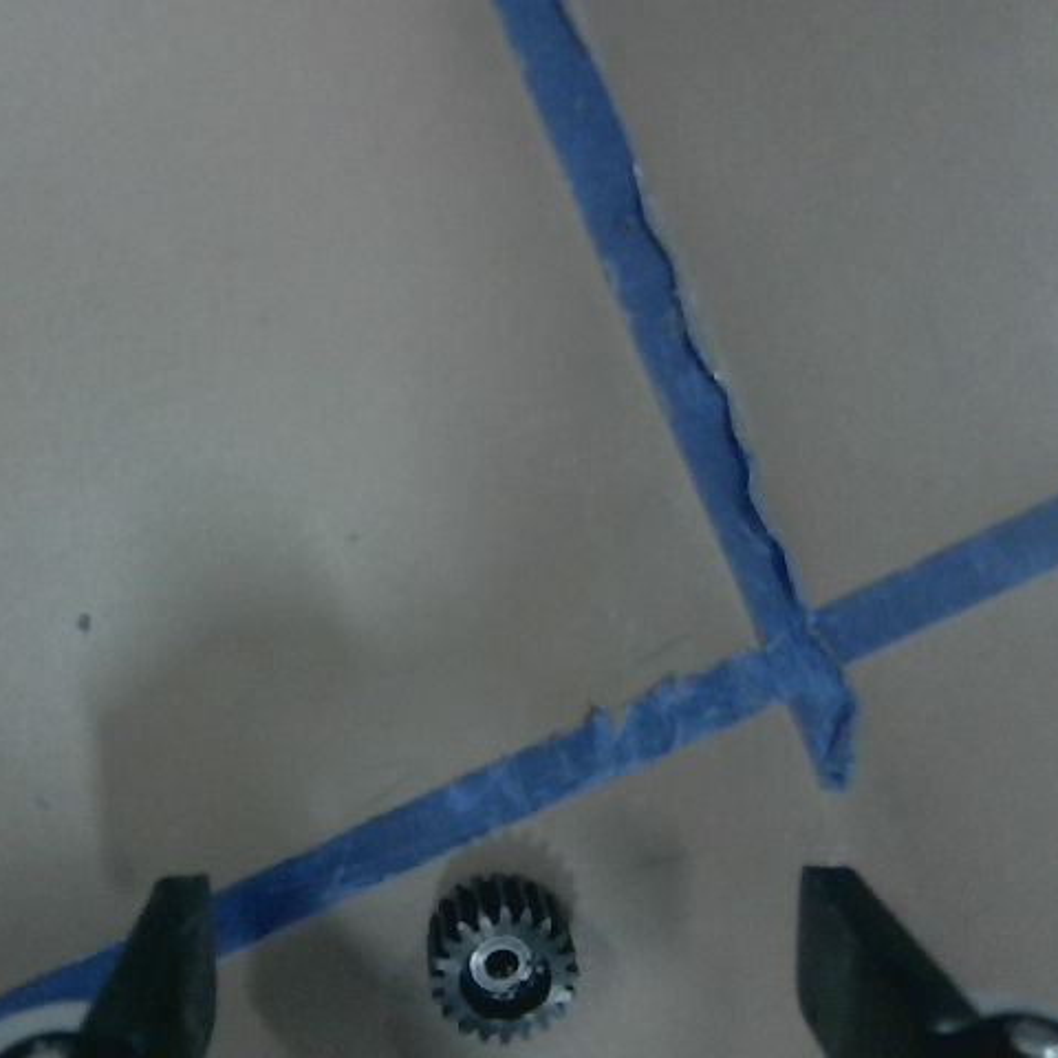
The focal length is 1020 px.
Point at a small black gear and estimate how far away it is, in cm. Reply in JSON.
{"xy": [505, 968], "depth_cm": 15.4}
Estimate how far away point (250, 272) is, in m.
0.143
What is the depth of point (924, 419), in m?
0.149
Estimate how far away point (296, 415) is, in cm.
14.6
